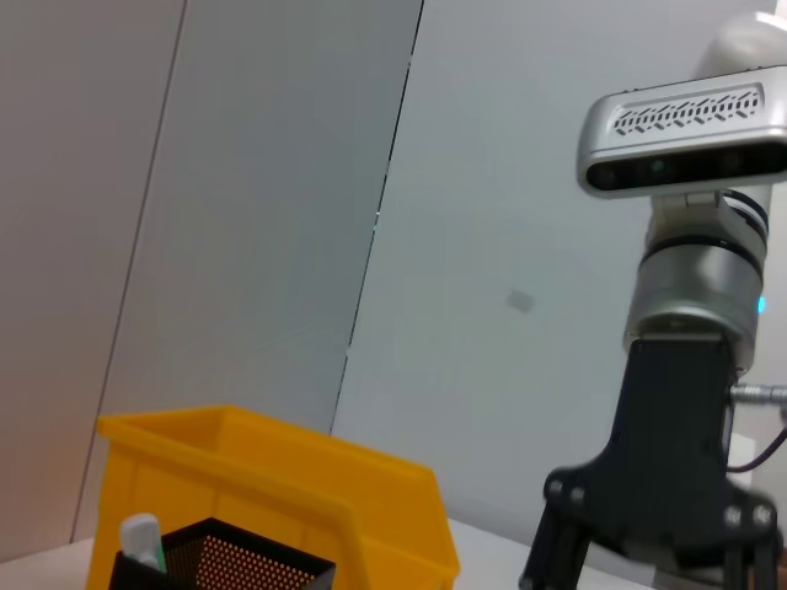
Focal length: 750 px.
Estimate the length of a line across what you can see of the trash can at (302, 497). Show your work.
Physical span ~ 22.6 cm
Endpoints: (100, 497), (440, 497)
Span in the image = 440 - 100 = 340 px
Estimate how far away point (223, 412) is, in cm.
59.0
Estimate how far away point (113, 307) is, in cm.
56.4
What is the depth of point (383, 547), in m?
0.533
